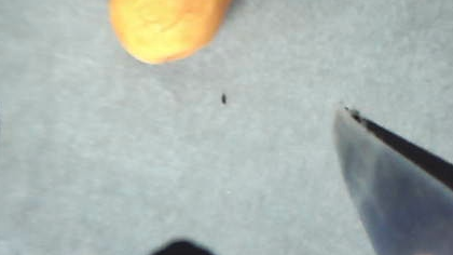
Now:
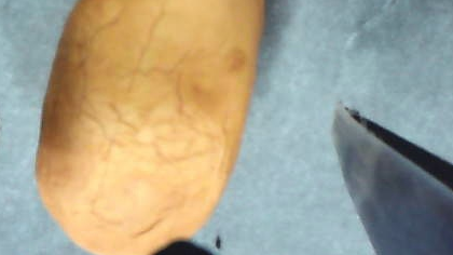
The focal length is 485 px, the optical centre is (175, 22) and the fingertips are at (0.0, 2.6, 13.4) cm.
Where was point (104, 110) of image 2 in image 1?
out of view
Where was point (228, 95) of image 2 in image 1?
out of view
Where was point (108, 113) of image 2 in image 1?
out of view
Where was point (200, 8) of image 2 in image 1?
out of view
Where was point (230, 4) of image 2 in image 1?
out of view
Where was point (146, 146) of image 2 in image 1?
out of view
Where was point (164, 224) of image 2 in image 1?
[180, 23]
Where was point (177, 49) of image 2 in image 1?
out of view
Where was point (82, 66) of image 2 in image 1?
out of view
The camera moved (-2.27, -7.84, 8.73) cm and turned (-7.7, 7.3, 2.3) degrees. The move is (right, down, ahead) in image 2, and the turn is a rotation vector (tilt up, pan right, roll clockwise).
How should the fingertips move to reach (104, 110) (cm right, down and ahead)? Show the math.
Same point in image 1: out of view, so can't triangulate
Depth by eye ≈ 11.6 cm
Right of the camera = (x - centre x) · depth / focal length = (104 - 175) · 11.6 / 485 = -1.7 cm
Down from the camera = (y - centre y) · depth / focal length = (110 - 22) · 11.6 / 485 = 2.1 cm
Offset = (right, down, depth) - fingertips = (-1.7, 2.1, 11.6) - (0.0, 2.6, 13.4) = (-1.7, -0.5, -1.8) cm
Between the fingers? maybe
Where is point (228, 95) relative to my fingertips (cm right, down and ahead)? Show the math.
Same point in image 1: out of view, so can't triangulate
Depth by eye ≈ 11.8 cm
Right of the camera = (x - centre x) · depth / focal length = (228 - 175) · 11.8 / 485 = 1.3 cm
Down from the camera = (y - centre y) · depth / focal length = (95 - 22) · 11.8 / 485 = 1.8 cm
Offset = (right, down, depth) - fingertips = (1.3, 1.8, 11.8) - (0.0, 2.6, 13.4) = (1.3, -0.8, -1.6) cm
Between the fingers? maybe
